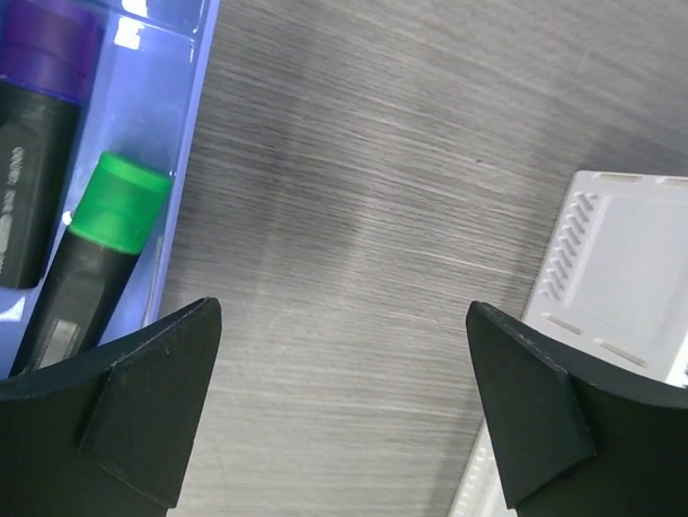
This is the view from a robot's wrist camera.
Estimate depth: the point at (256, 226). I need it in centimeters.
roughly 20.2 centimeters
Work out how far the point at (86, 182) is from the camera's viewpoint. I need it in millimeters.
roughly 176 millimeters
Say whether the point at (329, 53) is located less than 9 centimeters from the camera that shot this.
no
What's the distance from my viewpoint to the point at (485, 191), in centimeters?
roughly 23.3 centimeters
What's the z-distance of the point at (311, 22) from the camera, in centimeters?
roughly 18.8 centimeters
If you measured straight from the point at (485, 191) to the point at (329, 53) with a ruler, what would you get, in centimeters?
roughly 10.5 centimeters
